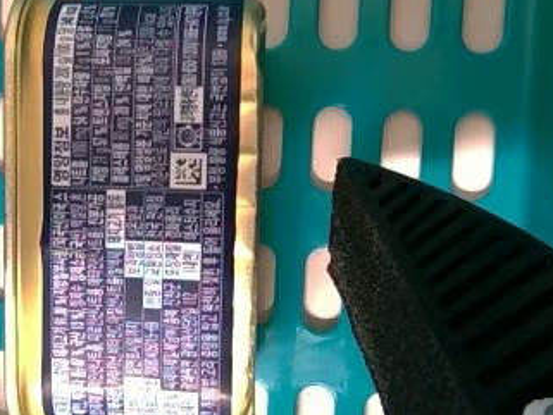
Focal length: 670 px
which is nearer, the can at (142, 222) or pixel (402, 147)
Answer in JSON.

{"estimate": "can at (142, 222)"}

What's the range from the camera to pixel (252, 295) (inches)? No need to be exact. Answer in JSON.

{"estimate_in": 5}

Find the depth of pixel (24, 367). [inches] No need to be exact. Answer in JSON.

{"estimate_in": 5}

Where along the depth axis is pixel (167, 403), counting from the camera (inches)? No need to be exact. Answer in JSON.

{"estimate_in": 5}

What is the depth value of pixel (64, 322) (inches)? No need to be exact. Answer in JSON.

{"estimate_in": 5}

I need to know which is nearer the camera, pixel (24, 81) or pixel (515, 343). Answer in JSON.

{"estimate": "pixel (515, 343)"}

